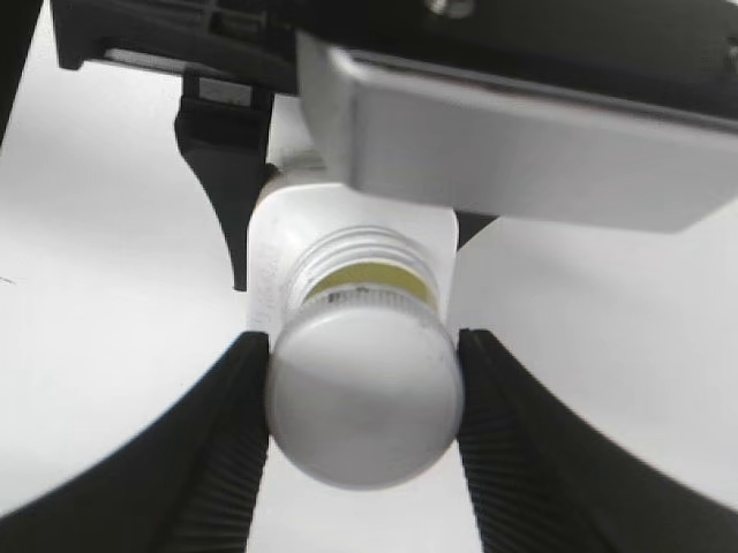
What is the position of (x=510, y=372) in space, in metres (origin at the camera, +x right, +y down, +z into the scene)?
(0.024, 0.020, 0.097)

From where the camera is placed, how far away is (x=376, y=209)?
5.84 inches

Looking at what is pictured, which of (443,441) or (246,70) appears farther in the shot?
(246,70)

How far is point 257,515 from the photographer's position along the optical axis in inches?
11.27

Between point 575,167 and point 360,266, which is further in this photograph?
point 360,266

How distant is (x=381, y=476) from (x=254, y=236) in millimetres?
72

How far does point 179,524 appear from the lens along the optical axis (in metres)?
0.064

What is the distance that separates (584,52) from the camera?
7.5 cm

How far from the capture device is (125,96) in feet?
0.747

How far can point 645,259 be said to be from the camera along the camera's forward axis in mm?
275

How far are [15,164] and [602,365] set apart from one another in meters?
0.282

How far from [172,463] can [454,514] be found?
26.2 cm

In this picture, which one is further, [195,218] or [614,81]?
[195,218]

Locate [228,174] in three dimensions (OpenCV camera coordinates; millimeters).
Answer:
(-39, -22, 155)

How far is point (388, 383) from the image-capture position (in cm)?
11.0

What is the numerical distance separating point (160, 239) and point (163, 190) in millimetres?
21

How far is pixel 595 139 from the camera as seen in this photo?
8.0cm

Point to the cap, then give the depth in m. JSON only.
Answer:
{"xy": [363, 406], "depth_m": 0.111}
